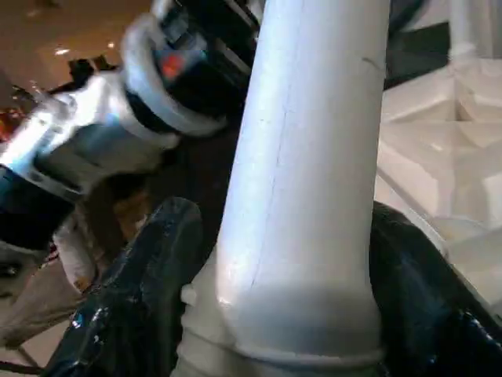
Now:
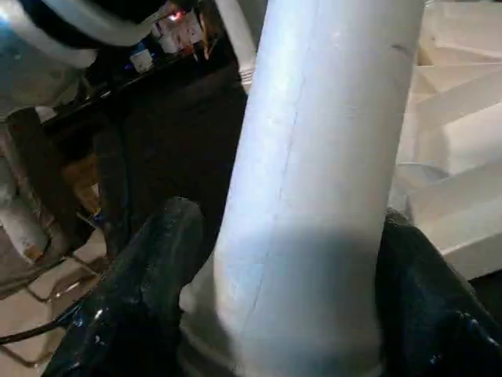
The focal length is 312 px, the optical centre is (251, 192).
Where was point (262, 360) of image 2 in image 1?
moved
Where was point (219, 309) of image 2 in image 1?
moved
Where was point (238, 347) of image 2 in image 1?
moved
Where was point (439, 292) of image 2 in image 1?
on the gripper
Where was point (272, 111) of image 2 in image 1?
moved
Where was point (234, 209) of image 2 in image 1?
moved
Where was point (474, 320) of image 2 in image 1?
on the gripper
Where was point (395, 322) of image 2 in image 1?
on the gripper
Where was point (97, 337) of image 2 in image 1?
on the gripper
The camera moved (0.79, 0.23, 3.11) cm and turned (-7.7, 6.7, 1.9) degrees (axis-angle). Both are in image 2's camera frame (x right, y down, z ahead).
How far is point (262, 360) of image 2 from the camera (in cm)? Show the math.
Match in image 1: it moved, so can't triangulate
Estimated depth ≈ 6.3 cm
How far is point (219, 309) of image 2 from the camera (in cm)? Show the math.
Match in image 1: it moved, so can't triangulate
Estimated depth ≈ 6.8 cm
